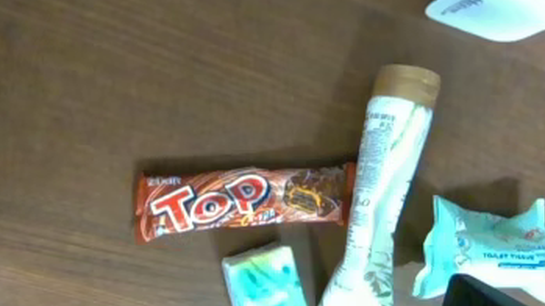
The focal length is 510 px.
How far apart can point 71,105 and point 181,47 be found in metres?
0.097

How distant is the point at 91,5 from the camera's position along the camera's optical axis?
369 millimetres

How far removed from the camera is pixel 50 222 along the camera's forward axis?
36.8cm

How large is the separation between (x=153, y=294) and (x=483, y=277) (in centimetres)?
26.4

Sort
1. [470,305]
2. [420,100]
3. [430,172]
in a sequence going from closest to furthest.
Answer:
[470,305] → [420,100] → [430,172]

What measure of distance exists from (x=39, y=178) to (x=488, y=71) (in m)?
0.391

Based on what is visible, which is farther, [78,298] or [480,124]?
[480,124]

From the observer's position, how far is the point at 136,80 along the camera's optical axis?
382mm

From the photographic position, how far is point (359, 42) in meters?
0.437

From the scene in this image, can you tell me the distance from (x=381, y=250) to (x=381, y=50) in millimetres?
165

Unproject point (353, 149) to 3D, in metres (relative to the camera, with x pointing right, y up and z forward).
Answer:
(0.065, 0.004, 0.439)

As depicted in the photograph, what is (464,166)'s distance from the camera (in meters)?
0.472

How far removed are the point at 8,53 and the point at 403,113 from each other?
0.987 ft

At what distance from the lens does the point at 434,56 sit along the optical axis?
459mm

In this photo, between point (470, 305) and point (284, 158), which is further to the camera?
point (284, 158)

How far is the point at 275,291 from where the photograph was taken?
1.307 feet

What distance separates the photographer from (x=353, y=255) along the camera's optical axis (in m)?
0.400

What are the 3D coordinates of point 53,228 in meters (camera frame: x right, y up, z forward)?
(-0.166, -0.058, 0.369)

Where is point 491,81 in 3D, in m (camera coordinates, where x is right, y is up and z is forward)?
(0.190, 0.064, 0.476)

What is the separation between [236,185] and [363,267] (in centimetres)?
11.3

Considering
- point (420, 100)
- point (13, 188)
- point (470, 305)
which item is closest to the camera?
point (470, 305)

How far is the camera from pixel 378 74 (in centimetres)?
43.1
